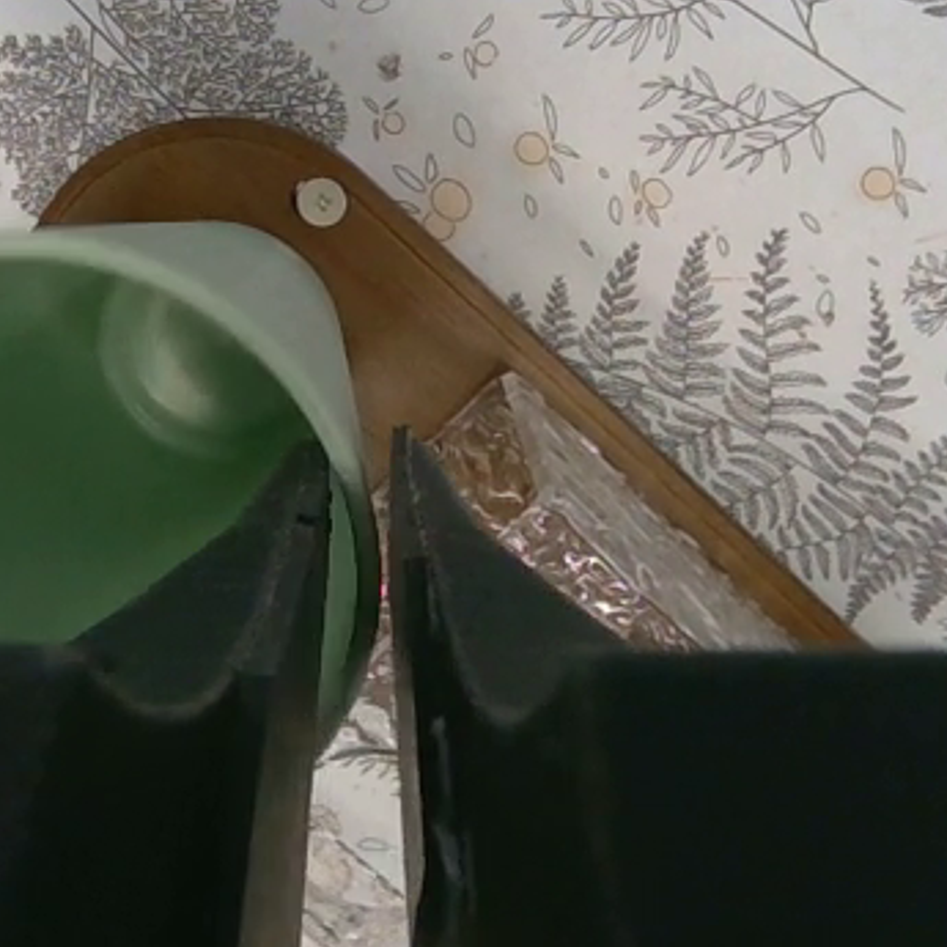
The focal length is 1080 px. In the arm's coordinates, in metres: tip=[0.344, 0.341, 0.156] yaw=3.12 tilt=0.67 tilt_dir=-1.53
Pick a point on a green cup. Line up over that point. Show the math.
Green cup: pixel (4, 426)
Spot straight below the gripper: (390, 310)
Gap right in the picture ≈ -0.064 m
Gap up in the picture ≈ -0.005 m
Picture right, in the arm's axes = (cos(yaw), sin(yaw)) = (cos(3.12), sin(3.12)) = (-1.000, 0.022)
Picture up, in the arm's axes = (-sin(yaw), cos(yaw)) = (-0.022, -1.000)
Move = gap right × picture right + gap up × picture up = -0.064 × (-1.000, 0.022) + (-0.005) × (-0.022, -1.000) = (0.064, 0.004) m
Goal = tip + move = (0.344, 0.341) + (0.064, 0.004) = (0.408, 0.345) m
Distance to move = √(0.064² + 0.004²) = 0.064 m
Lined up to begin with (within 0.02 m)? 0.064 ≥ 0.02, so no
